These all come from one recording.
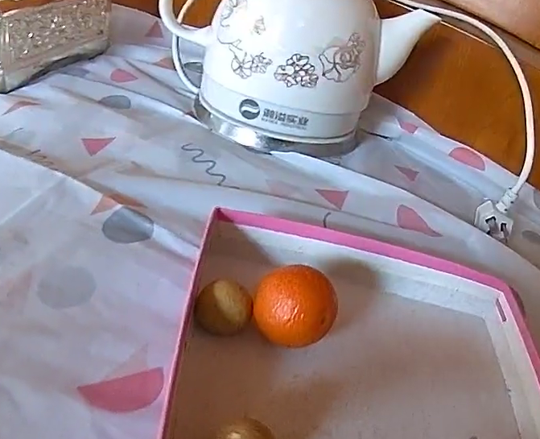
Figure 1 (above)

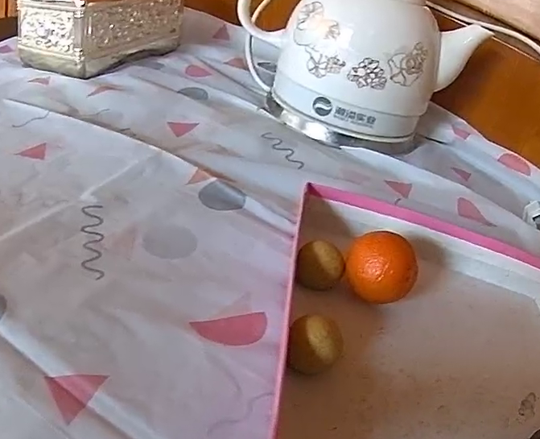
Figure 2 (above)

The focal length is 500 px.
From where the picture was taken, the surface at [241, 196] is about 324 mm away.
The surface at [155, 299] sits 231 mm from the camera.
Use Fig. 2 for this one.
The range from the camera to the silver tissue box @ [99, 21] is 465 mm.
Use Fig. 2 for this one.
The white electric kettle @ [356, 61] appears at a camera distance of 404 mm.
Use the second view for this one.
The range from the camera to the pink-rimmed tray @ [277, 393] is 161 mm.
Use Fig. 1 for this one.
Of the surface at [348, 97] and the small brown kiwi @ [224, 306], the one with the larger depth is the surface at [348, 97].
